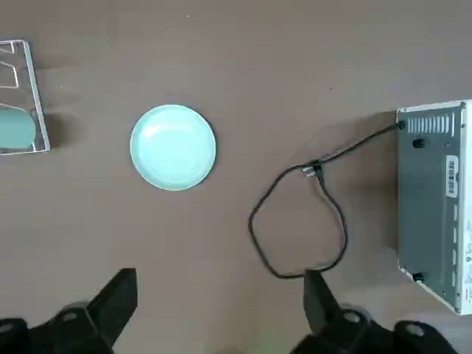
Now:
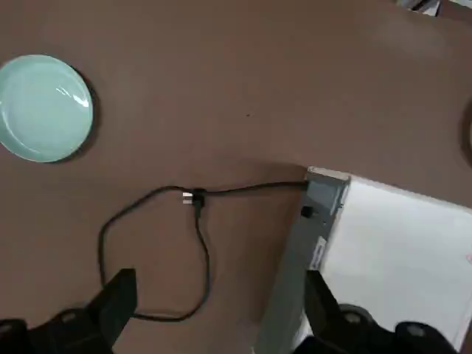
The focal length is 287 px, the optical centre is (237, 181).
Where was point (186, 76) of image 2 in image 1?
[273, 76]
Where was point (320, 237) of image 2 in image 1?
[448, 156]
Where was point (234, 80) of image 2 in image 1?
[312, 63]
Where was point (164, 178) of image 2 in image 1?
[283, 164]
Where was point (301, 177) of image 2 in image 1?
[393, 120]
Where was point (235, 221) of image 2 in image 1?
[349, 175]
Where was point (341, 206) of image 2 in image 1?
[463, 125]
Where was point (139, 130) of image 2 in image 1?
[251, 134]
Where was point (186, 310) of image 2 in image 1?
[334, 259]
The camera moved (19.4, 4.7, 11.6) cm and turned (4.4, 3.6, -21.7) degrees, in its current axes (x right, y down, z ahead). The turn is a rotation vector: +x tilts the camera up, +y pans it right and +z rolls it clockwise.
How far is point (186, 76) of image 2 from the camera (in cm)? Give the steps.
In image 1: (273, 76)
Lens distortion: small
Without the rotation = (273, 76) rotated by (-4.4, -3.6, 21.7) degrees = (286, 117)
Parallax in x = 286 − 186 = 100 px
Pixels from centre = 286 − 237 = 49 px
Depth = (focal length × move right − pixels from centre × move ahead) ÷ parallax = (287 × 19.4 − 49 × 11.6) ÷ 100 = (5567.8 − 568.4) ÷ 100 = 4999.4 ÷ 100 = 50.0 cm
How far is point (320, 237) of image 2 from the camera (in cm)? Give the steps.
In image 1: (448, 156)
Lens distortion: small
Without the rotation = (448, 156) rotated by (-4.4, -3.6, 21.7) degrees = (414, 252)
Parallax in x = 414 − 320 = 94 px
Pixels from centre = 414 − 237 = 177 px
Depth = (focal length × move right − pixels from centre × move ahead) ÷ parallax = (287 × 19.4 − 177 × 11.6) ÷ 94 = (5567.8 − 2053.2) ÷ 94 = 3514.6 ÷ 94 = 37.4 cm
